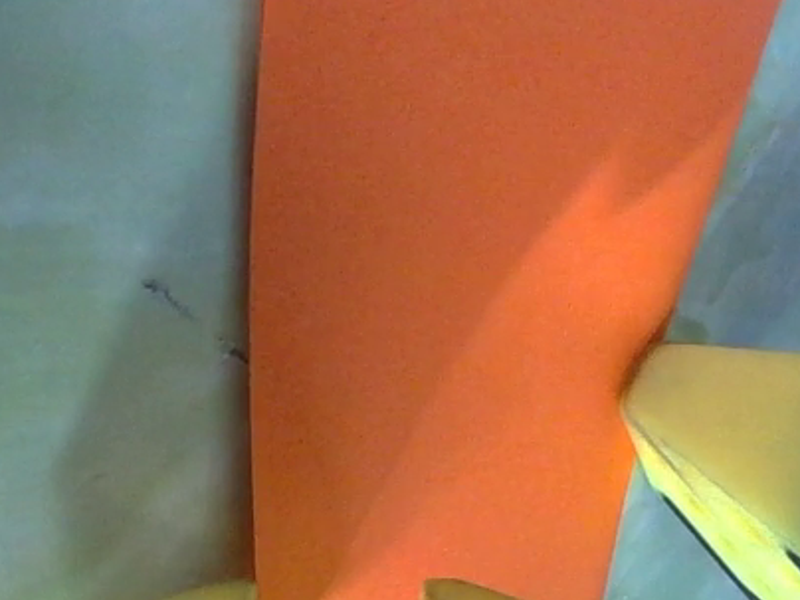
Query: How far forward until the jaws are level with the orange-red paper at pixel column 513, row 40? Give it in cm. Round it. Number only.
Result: 3
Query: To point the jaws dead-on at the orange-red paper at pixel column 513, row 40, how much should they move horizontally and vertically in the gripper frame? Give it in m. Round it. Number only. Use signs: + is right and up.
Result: 0.02, 0.06
